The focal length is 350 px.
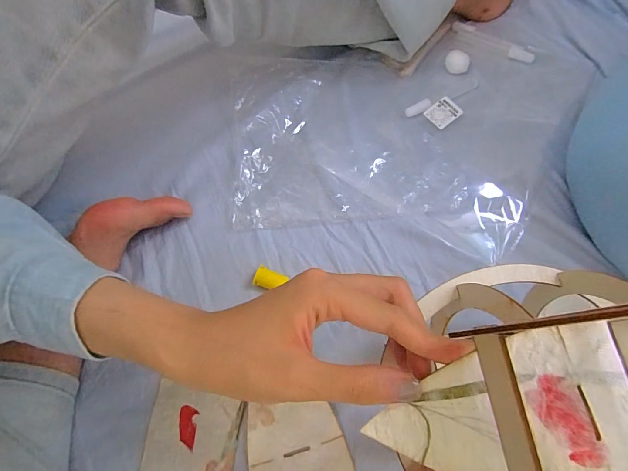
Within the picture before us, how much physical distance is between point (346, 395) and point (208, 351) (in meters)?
0.08

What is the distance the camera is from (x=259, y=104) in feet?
1.35

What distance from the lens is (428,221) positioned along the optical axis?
14.48 inches

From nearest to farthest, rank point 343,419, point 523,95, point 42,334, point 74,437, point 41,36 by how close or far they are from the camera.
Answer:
point 42,334
point 41,36
point 343,419
point 74,437
point 523,95

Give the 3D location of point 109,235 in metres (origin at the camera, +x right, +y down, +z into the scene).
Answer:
(-0.192, -0.001, 0.337)

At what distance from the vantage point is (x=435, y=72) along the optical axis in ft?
1.42

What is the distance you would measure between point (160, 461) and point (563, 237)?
437 millimetres

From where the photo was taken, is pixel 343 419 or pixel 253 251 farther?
pixel 253 251

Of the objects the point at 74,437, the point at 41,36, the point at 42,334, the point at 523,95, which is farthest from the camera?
the point at 523,95

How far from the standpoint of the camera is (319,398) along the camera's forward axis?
177 millimetres

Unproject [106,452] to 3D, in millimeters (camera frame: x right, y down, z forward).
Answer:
(-185, 193, 322)

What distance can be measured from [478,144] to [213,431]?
0.40m

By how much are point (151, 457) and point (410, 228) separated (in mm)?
318

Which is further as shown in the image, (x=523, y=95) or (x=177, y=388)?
(x=523, y=95)

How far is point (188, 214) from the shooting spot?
1.190 feet

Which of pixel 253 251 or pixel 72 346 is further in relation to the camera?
pixel 253 251

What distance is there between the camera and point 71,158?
40.6 cm

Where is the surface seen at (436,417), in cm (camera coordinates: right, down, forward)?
(6.2, 9.2, 17.6)

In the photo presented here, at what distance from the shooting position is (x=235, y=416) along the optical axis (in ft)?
1.01

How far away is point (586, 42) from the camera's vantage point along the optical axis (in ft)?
1.38

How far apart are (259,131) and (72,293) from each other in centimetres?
25.4

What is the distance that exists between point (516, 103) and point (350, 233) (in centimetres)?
26.2

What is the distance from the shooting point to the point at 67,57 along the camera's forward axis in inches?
10.25
